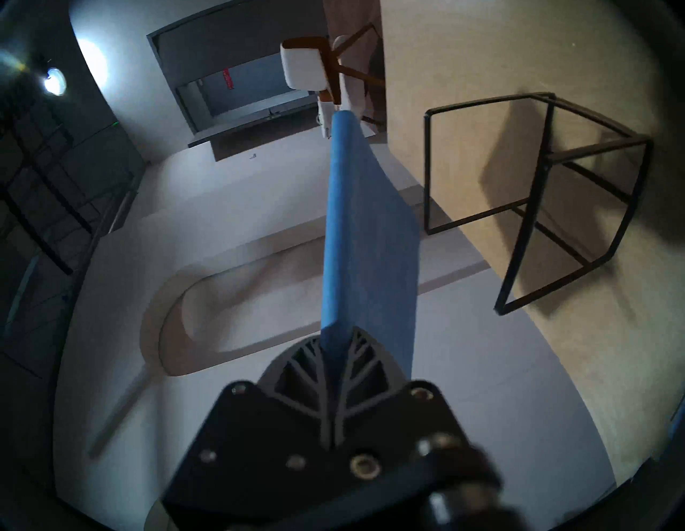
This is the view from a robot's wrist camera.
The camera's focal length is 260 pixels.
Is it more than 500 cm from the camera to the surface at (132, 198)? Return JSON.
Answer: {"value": false}
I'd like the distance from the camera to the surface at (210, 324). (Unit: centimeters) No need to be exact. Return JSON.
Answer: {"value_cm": 163}
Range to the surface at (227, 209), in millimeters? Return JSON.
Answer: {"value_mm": 2029}
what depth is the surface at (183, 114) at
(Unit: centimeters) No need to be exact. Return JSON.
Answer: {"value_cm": 318}
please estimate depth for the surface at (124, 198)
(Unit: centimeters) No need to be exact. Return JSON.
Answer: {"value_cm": 290}
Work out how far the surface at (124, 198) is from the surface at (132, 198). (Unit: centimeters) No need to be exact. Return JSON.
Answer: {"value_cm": 12}
